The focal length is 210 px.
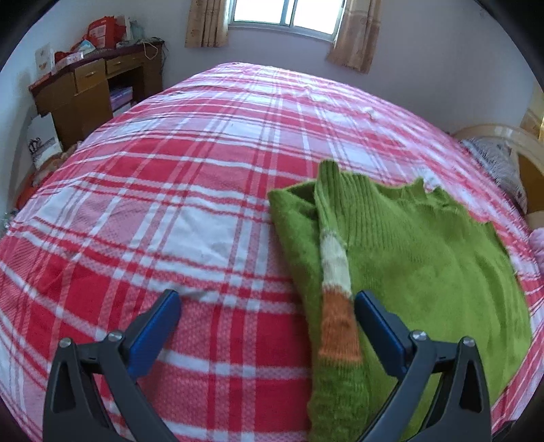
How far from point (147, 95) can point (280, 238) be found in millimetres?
1979

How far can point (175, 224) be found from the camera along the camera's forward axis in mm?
135

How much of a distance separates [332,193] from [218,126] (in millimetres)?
172

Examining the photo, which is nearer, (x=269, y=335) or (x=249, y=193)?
(x=269, y=335)

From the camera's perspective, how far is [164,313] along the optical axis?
0.086m

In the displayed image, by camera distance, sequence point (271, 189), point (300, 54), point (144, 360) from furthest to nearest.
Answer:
point (300, 54) > point (271, 189) > point (144, 360)

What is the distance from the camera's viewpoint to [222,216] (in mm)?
148

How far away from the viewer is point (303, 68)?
1.378 m

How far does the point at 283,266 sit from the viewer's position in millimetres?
133

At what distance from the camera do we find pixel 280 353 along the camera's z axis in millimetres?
99

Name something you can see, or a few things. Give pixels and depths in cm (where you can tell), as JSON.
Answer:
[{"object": "green knit sweater", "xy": [418, 258], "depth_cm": 14.3}, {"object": "wooden desk", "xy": [91, 88]}]

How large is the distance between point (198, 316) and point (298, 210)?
97mm

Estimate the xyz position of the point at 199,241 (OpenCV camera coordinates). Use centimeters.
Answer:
(-4.3, 0.6, 13.1)

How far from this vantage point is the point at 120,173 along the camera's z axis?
15.7cm

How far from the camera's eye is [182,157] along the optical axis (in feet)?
0.605

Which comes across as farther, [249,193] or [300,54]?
[300,54]

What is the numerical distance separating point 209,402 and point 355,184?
196 millimetres

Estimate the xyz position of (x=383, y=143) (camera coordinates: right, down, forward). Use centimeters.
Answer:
(22.3, -16.6, 32.4)
